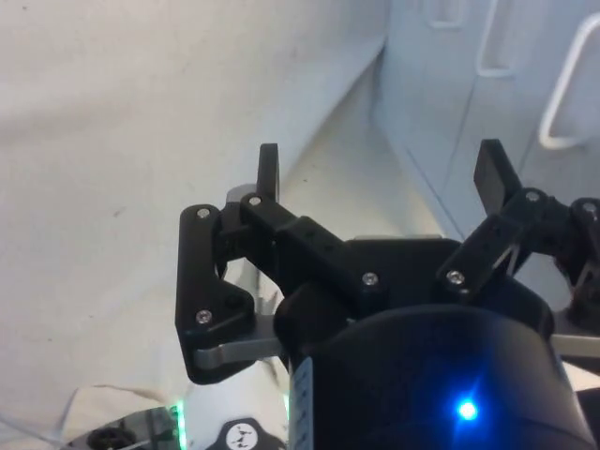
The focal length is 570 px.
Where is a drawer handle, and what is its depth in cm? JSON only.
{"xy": [550, 142], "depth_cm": 29.0}
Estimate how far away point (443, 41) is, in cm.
42.0
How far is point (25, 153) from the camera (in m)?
0.535
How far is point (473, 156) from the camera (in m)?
0.394
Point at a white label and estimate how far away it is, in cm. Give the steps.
Pixel: (242, 436)
Edge pixels: (226, 436), (257, 436)
Span in the image = 257 - 226 = 31 px
Physical span ≈ 3.8 cm
Depth = focal length × physical span / span in the image = 570 × 3.8 / 31 = 69.9 cm
